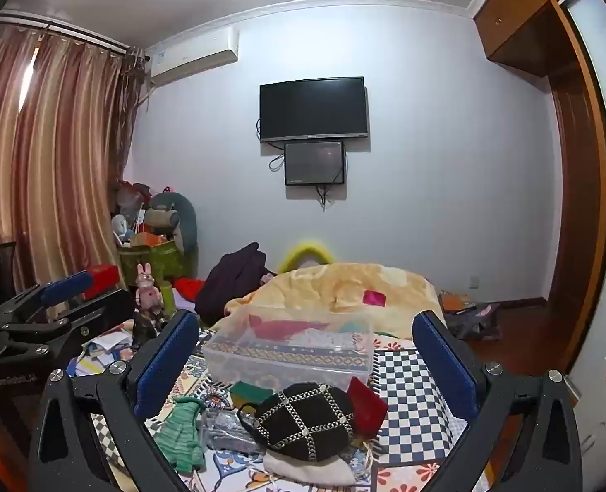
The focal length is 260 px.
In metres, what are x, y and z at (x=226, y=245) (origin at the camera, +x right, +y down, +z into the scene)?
(-0.598, -0.004, 1.931)

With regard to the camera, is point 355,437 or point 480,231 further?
point 480,231

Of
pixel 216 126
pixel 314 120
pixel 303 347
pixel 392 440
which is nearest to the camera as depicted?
pixel 392 440

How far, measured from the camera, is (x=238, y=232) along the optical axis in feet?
6.198

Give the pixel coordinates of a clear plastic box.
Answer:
[291,348]

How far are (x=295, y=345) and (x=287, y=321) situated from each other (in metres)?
0.051

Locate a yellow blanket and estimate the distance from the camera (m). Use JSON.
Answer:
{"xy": [353, 287], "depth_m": 0.952}

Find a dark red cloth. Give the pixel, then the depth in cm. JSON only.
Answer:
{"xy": [367, 407], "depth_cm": 24.4}

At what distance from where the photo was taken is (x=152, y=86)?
69.05 inches

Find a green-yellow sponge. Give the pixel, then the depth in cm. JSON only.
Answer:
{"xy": [245, 392], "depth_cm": 32.1}

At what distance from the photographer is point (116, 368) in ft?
0.208

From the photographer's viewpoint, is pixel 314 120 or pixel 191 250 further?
pixel 191 250

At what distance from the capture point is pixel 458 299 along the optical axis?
4.911 feet

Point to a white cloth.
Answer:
(307, 467)

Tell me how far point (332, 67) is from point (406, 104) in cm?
58.6

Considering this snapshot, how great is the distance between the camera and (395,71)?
1.413 metres

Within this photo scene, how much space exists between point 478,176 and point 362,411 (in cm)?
183.4

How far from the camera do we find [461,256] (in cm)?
162.0

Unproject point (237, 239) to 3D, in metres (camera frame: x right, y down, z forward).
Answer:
(-0.499, -0.048, 1.903)

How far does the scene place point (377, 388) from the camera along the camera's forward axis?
34.7 cm

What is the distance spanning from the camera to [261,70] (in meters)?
1.583

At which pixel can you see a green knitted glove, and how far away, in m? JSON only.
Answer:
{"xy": [181, 431], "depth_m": 0.237}

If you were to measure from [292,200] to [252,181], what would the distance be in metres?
0.332
